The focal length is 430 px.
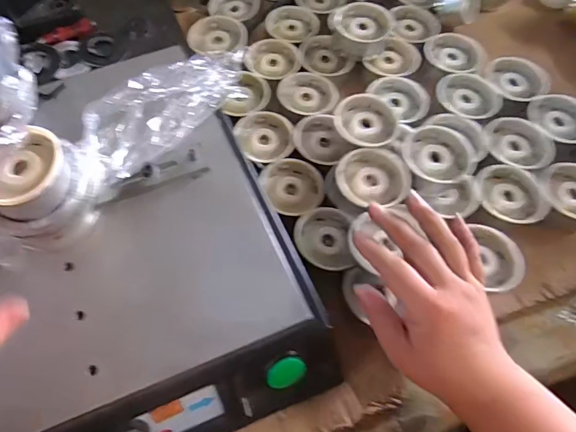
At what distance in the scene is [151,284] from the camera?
364 mm

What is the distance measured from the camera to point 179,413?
14.22 inches

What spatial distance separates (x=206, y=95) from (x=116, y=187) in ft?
0.47

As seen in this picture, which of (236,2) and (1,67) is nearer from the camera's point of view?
(1,67)

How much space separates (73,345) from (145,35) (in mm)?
361

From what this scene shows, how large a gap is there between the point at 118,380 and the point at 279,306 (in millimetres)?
140

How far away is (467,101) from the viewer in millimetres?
559

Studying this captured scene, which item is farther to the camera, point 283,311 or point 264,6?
point 264,6

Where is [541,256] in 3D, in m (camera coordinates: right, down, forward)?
(0.261, 0.040, 0.501)

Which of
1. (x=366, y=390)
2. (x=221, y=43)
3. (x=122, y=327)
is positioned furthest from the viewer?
(x=221, y=43)

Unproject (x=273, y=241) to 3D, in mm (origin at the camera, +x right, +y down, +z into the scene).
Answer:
(-16, 22, 395)

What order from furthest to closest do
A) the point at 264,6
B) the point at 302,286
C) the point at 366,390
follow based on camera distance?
the point at 264,6, the point at 366,390, the point at 302,286

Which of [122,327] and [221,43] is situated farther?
[221,43]

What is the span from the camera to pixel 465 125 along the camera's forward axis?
0.53m

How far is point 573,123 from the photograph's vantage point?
0.55 meters

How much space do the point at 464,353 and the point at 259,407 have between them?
0.18 m

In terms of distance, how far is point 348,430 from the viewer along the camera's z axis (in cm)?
41.4

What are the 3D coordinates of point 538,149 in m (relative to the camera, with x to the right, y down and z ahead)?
(0.287, -0.081, 0.548)

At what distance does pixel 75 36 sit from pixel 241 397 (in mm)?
431

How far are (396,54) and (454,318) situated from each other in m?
0.36

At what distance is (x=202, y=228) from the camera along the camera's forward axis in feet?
1.27

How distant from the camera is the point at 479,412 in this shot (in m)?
0.35

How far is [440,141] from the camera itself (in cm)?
48.8
